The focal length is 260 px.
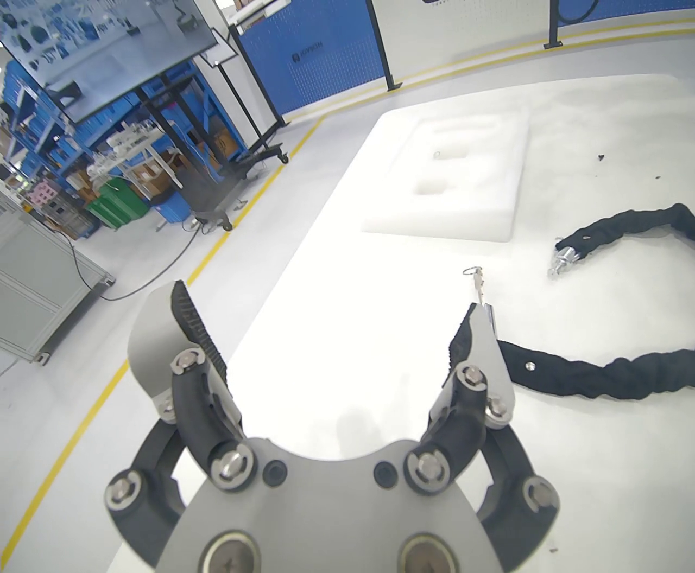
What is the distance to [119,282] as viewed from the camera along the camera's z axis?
2467 millimetres

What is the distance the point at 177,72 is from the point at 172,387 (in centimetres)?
305.9

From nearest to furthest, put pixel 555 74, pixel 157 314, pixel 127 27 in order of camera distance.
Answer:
1. pixel 157 314
2. pixel 127 27
3. pixel 555 74

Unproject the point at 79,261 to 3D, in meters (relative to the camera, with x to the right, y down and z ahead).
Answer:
(-2.402, -0.287, 2.328)

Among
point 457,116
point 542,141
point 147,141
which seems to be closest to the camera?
point 542,141

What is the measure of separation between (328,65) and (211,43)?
1313 millimetres

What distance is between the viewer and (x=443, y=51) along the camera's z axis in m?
2.394

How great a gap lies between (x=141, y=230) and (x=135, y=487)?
4025 mm

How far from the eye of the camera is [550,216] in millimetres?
302

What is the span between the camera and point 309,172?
7.343 ft

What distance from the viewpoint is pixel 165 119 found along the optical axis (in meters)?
1.871

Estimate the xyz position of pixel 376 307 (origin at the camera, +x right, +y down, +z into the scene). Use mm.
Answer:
(52, 18, 313)

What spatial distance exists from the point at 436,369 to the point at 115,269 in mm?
3498

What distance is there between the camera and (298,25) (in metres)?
2.558

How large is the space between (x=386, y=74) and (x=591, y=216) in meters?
3.299

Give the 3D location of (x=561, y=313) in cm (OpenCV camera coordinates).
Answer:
(21.3, 2.0, 23.2)

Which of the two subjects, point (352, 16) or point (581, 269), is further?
point (352, 16)

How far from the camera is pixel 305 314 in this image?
0.345 m

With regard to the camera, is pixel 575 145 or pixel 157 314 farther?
pixel 575 145

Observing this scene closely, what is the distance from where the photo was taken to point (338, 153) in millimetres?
2251

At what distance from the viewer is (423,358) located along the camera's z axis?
25.5 centimetres

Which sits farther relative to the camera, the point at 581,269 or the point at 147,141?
the point at 147,141

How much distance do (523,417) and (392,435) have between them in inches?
4.15
